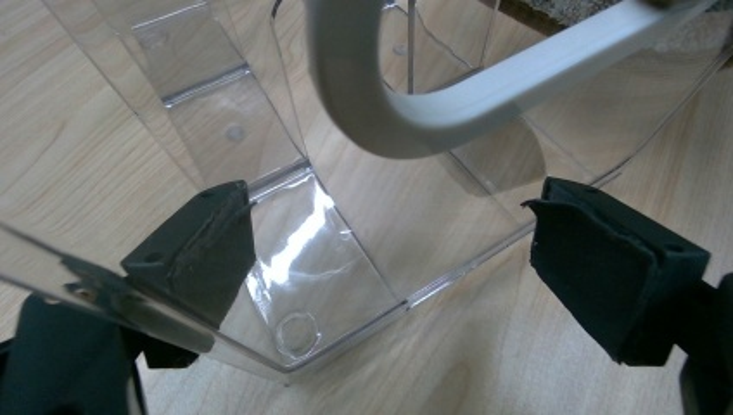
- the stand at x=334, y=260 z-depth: 14.6 cm
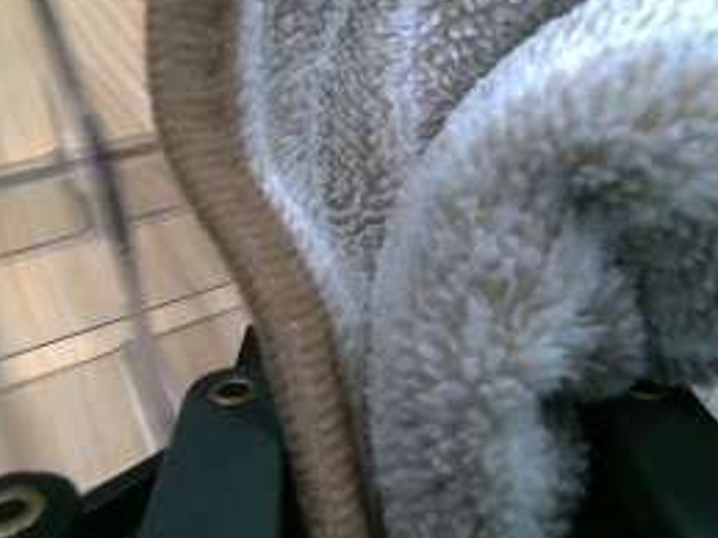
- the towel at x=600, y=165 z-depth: 5.5 cm
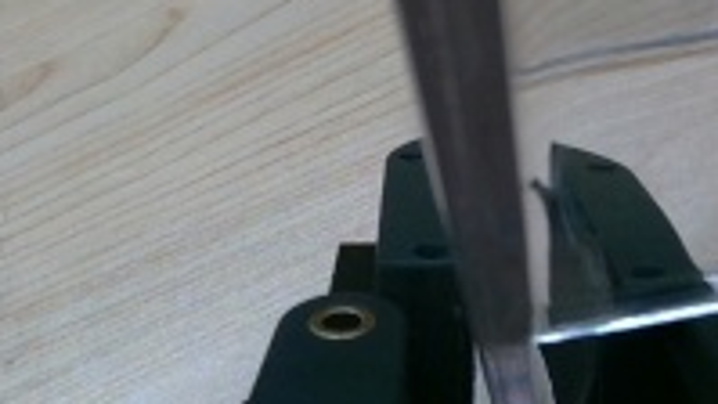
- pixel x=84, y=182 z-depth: 17.4 cm
